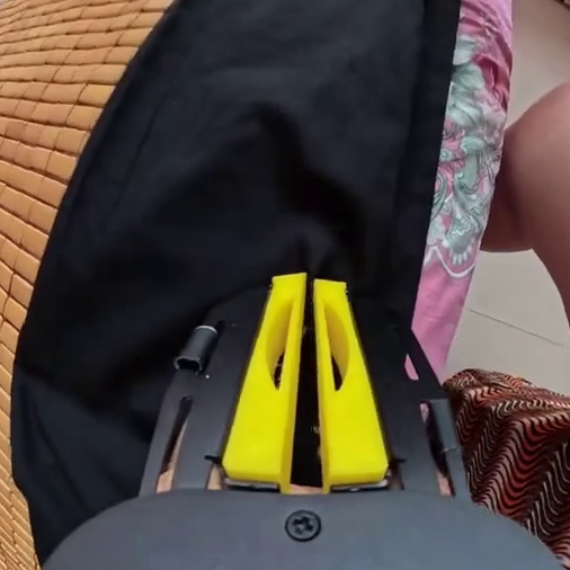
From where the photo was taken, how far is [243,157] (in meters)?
0.193

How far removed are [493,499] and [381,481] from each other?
0.445 meters

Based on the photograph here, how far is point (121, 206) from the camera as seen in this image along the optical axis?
201 mm

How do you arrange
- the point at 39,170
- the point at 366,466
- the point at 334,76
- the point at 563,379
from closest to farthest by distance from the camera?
the point at 366,466, the point at 334,76, the point at 39,170, the point at 563,379

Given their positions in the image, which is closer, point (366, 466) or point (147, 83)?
point (366, 466)

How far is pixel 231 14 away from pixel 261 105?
0.112m

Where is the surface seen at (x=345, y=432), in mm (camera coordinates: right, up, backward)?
(13, -34, -68)

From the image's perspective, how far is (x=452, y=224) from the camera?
195mm

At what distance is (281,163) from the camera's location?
0.191 m

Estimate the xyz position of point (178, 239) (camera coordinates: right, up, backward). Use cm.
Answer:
(-6.9, 2.9, -19.8)

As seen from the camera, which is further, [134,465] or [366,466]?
[134,465]

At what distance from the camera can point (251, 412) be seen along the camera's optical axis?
0.073 meters

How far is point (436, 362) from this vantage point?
20.5cm

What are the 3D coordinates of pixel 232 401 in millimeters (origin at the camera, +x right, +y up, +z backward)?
(-13, -29, -76)

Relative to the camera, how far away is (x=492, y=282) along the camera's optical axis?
0.638 meters

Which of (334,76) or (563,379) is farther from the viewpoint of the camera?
(563,379)

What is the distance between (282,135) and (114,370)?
7.59 inches

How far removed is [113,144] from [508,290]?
30.90 inches

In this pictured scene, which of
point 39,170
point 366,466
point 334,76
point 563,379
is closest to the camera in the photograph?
point 366,466

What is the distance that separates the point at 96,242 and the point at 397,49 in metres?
0.257

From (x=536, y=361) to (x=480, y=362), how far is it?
0.523ft

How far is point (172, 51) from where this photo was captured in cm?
20.6

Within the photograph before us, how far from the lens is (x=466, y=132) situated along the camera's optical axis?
7.58 inches
